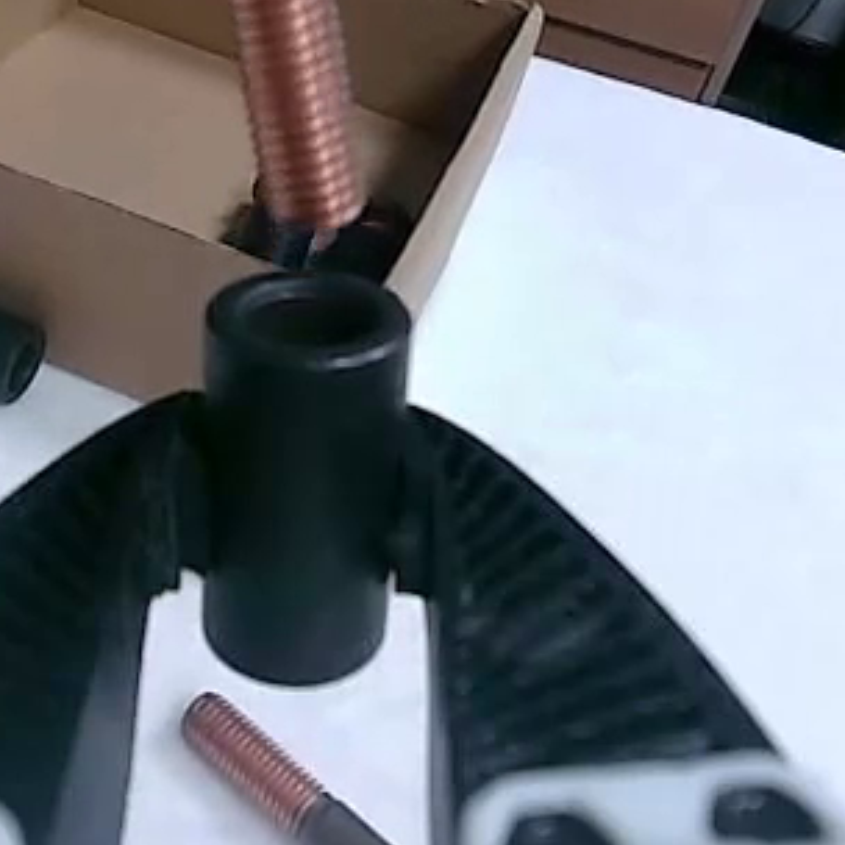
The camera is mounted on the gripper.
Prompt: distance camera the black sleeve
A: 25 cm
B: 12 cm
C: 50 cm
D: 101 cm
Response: B: 12 cm

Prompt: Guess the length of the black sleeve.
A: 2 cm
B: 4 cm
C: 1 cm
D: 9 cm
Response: B: 4 cm

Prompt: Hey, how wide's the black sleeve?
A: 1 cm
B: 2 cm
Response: B: 2 cm

